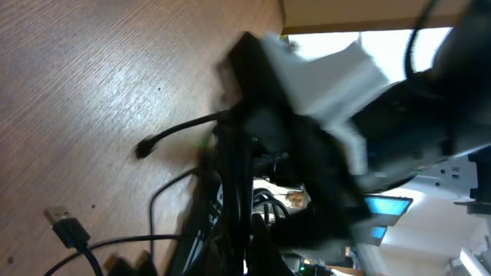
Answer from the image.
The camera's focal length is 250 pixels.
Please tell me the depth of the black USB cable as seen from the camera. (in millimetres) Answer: 207 millimetres
